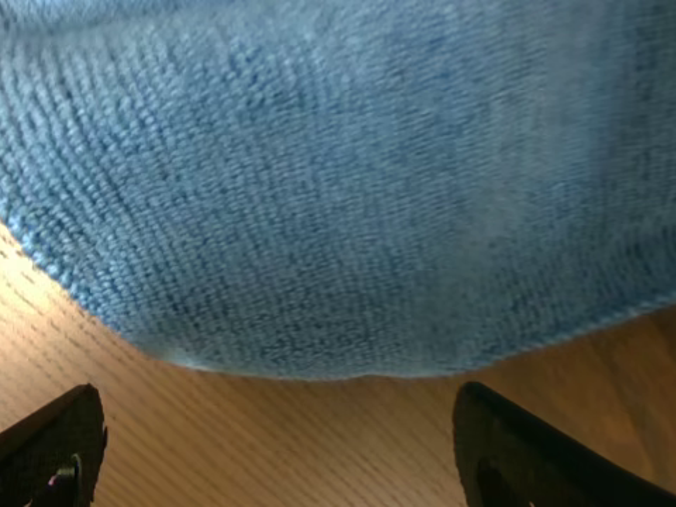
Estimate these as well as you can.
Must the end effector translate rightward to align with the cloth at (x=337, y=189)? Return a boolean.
True
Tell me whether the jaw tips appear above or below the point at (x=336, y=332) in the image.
Below
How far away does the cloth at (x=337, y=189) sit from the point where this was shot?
103 mm
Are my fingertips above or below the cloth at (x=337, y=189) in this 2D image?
Below
